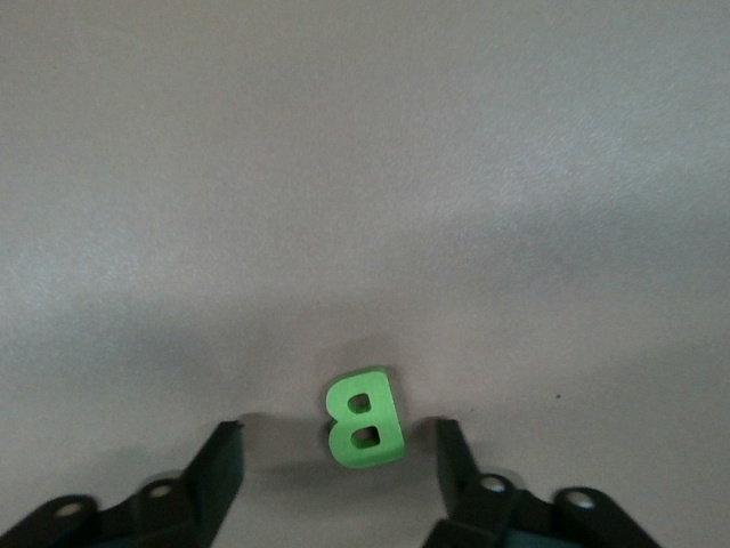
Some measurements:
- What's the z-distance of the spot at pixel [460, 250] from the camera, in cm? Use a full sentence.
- In this image, the depth of the spot at pixel [460, 250] is roughly 15.3 cm.
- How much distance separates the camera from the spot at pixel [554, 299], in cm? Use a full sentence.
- The spot at pixel [554, 299] is at a depth of 15.4 cm.
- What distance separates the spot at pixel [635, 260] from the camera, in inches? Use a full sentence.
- The spot at pixel [635, 260] has a depth from the camera of 6.0 in.
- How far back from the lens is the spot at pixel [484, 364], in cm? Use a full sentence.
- The spot at pixel [484, 364] appears at a camera distance of 15.4 cm.
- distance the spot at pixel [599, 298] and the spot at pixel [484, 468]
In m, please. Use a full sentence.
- The distance of the spot at pixel [599, 298] from the spot at pixel [484, 468] is about 0.072 m.
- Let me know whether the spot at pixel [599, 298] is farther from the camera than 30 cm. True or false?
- false
